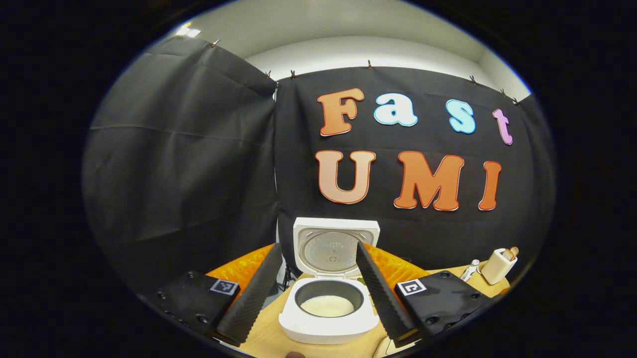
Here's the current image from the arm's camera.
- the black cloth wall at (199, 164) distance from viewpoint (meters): 0.501
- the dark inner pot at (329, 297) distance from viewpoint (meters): 0.432
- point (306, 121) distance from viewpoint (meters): 0.917
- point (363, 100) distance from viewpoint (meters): 0.749
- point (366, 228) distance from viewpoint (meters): 0.380
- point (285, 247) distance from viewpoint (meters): 1.015
